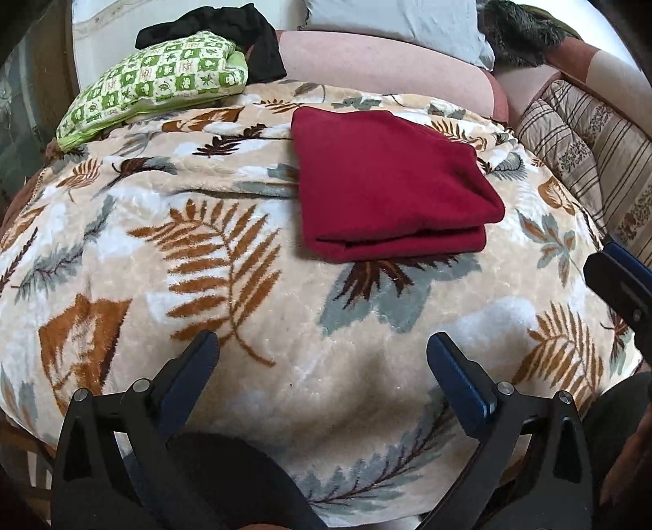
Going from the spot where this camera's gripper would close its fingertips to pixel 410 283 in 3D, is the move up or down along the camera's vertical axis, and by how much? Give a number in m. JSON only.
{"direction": "up", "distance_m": 0.022}

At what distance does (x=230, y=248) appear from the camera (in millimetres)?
202

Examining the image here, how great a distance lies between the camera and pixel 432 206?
17.9 centimetres

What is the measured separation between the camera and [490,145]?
0.42 metres

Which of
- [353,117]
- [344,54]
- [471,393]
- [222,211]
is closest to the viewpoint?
[471,393]

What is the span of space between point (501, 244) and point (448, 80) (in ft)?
1.85

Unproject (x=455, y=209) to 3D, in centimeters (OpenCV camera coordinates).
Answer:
(10.7, -4.6, 17.8)

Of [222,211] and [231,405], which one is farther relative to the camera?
[222,211]

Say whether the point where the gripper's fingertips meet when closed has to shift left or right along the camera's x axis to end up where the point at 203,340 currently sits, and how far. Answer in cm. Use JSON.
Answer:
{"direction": "left", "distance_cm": 5.2}

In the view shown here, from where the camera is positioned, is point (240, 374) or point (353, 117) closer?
point (240, 374)

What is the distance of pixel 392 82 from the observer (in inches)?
19.36

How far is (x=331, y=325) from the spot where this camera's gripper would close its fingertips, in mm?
39

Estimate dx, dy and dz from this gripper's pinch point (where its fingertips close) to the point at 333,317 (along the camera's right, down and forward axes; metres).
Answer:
(0.008, 0.000, 0.042)

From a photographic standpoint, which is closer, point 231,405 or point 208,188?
point 231,405

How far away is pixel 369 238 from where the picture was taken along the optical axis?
0.18 m

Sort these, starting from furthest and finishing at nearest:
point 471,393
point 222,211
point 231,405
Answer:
point 222,211 → point 231,405 → point 471,393

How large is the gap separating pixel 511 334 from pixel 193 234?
292 millimetres

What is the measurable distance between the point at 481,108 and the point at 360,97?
14.56 inches

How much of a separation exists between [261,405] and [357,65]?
2.245ft

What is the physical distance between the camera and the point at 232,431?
12.3 cm

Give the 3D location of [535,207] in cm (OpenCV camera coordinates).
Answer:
(35.0, -9.8, 29.4)

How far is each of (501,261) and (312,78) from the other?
567 millimetres

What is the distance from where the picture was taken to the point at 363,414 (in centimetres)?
13.5

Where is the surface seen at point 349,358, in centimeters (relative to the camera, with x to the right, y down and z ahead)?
(1.7, 5.9, 15.6)

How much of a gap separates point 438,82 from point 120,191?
73.3 centimetres

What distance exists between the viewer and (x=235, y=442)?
0.386ft

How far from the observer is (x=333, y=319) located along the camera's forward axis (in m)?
0.17
